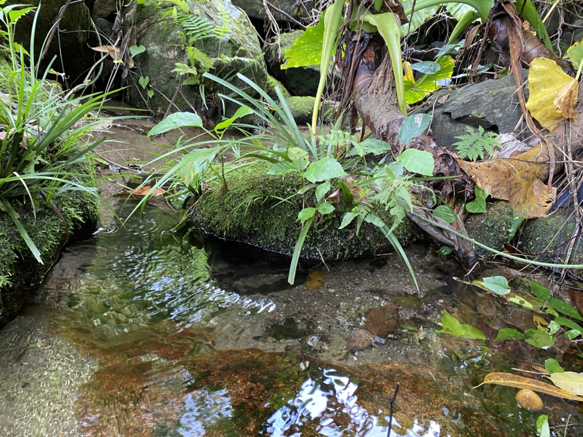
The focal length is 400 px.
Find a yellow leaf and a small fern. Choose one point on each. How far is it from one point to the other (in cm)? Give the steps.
Yellow leaf: at (549, 93), depth ≈ 110.3 cm
Small fern: at (476, 144), depth ≈ 109.8 cm
Gap in the image plane ≈ 24.9 cm
Depth gap = 110.3 - 109.8 = 0.5 cm
Total distance = √(gap in the image plane² + depth gap²) = √(24.9² + 0.5²) = 24.9 cm
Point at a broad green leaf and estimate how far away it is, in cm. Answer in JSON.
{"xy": [306, 47], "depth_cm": 134.9}
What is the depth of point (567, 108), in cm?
108.9
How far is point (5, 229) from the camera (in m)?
0.83
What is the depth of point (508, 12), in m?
1.22
